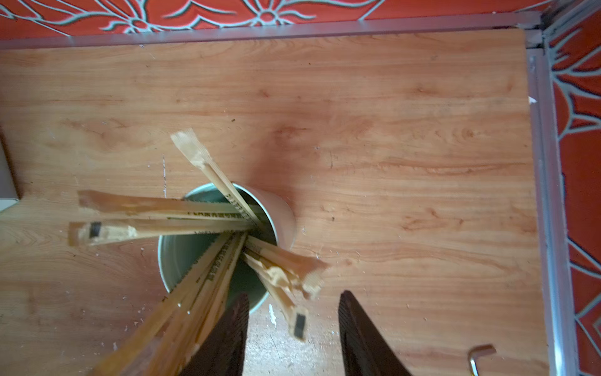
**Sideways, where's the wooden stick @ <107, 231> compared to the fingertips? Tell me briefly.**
12.2 cm left to line up with the wooden stick @ <107, 231>.

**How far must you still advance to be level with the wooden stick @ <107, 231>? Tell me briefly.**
About 4.5 cm, forward only.

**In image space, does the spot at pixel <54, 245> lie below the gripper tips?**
No.

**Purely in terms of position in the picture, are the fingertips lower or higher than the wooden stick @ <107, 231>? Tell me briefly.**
The fingertips are lower in the picture.

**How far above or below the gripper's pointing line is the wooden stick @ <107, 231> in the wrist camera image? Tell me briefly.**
Go 0.1 cm up.

